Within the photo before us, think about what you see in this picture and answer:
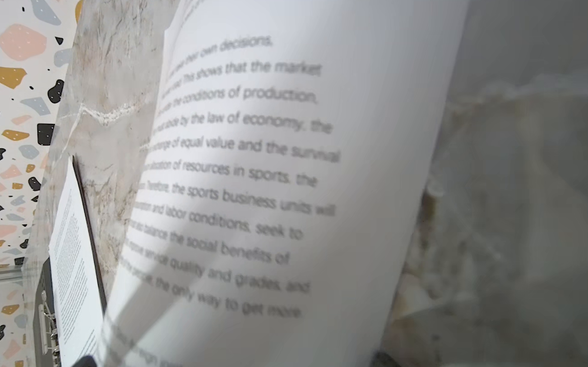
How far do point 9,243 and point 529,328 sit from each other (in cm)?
99.4

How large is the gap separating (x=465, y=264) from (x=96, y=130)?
1.145 ft

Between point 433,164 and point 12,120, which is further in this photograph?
point 12,120

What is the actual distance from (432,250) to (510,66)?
0.047 metres

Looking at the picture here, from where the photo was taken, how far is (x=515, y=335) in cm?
8.4

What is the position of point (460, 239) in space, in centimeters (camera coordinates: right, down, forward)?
(4.3, 1.5, 9.2)

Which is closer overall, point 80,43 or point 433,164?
point 433,164

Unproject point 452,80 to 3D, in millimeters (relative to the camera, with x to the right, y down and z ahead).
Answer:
(42, -27, 96)

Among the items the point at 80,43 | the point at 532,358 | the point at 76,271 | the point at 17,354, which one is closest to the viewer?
the point at 532,358

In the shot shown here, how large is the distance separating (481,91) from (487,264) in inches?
1.65

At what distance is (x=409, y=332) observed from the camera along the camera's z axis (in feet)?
0.320

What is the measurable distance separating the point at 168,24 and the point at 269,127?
0.166 metres

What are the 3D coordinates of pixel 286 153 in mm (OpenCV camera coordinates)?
(-3, -8, 87)

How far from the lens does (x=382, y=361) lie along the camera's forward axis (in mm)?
93

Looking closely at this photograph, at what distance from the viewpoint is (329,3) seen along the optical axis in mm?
90

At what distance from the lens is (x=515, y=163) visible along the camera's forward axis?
8.6 cm

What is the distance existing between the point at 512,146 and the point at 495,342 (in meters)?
0.046

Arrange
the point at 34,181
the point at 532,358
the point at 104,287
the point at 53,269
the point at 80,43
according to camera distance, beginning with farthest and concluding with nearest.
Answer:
the point at 34,181
the point at 53,269
the point at 80,43
the point at 104,287
the point at 532,358

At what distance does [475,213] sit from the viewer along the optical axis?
9.0cm

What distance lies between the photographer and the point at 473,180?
91 millimetres

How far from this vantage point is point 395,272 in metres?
0.098

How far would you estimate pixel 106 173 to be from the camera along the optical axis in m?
0.278

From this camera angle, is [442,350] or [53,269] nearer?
[442,350]
